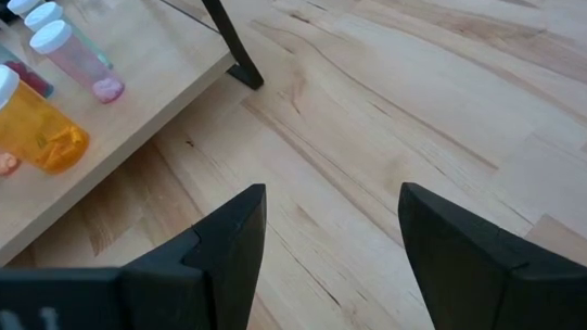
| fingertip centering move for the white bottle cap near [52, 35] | 17.7 centimetres to the left and 3.7 centimetres up |
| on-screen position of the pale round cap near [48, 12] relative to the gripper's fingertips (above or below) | above |
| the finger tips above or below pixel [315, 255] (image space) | above |
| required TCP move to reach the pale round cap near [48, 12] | 19.5 centimetres to the left, 5.2 centimetres up and 17.8 centimetres forward |
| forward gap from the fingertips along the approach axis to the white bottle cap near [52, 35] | 15.0 centimetres |
